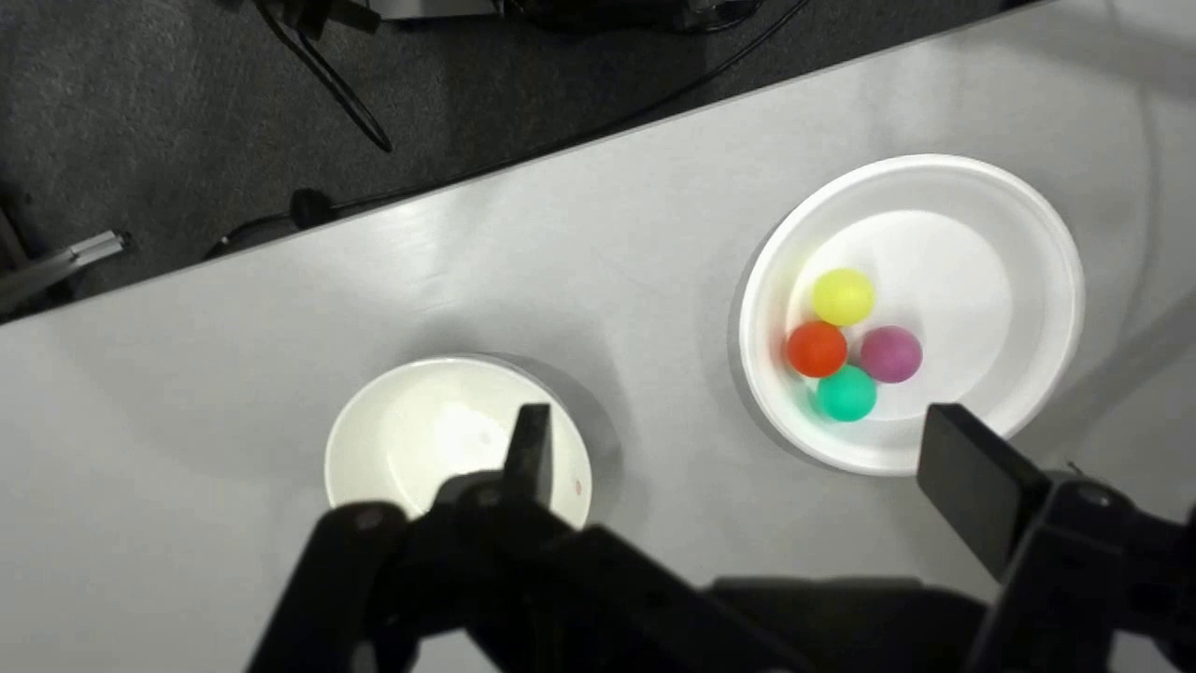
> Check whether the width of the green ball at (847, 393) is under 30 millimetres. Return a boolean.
false
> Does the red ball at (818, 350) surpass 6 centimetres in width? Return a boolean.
false
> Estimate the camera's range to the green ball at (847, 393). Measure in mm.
452
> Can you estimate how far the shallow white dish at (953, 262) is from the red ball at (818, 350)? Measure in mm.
116
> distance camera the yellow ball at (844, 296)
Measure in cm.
44.8
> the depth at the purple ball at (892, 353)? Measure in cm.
44.8
